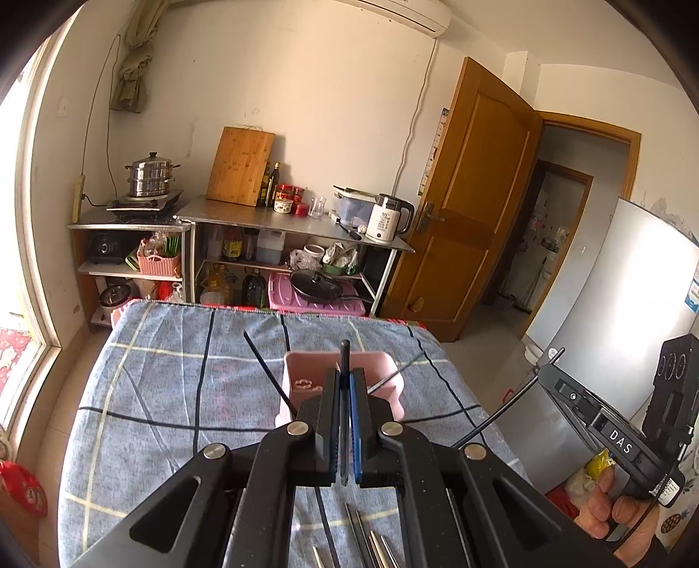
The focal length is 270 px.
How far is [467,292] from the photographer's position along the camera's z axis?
1.83 m

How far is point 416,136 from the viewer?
146.5 cm

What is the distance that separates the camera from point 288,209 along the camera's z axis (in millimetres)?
1387

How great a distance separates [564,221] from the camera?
2607mm

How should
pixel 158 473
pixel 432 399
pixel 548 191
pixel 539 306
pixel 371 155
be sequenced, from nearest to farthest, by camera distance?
pixel 158 473 < pixel 432 399 < pixel 371 155 < pixel 539 306 < pixel 548 191

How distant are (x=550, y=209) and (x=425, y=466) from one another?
405.8 cm

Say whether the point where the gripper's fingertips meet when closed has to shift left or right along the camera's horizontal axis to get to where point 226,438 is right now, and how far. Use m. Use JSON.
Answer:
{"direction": "left", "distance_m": 0.172}

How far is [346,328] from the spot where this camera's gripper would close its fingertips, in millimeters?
508

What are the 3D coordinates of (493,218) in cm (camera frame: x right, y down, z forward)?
(97.9, -58.2, 153.1)

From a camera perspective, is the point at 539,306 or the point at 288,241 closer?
the point at 288,241

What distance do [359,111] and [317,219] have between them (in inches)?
29.06

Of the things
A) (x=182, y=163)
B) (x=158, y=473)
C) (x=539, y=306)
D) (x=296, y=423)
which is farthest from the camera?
(x=539, y=306)

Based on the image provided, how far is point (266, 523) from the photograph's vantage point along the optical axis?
44 millimetres

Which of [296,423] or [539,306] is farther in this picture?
[539,306]

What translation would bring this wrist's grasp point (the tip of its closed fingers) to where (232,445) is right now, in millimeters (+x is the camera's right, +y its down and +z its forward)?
(-161, 162, 187)

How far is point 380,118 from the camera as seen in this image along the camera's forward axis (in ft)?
4.42

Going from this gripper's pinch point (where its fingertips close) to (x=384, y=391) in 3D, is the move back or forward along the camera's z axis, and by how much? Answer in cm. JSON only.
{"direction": "forward", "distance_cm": 21.7}

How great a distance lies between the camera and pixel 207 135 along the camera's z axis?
1152mm

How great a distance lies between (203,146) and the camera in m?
1.18

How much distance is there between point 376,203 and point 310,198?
477 millimetres

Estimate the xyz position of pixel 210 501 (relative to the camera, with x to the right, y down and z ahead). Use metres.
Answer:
(-0.033, 0.047, 0.046)

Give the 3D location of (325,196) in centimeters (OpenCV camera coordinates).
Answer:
(-12.8, -67.1, 155.5)

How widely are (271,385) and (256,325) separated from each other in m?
0.17

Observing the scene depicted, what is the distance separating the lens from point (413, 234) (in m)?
1.46

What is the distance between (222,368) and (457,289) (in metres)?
1.71

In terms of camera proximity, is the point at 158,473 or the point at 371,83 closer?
the point at 158,473

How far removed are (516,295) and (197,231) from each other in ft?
12.72
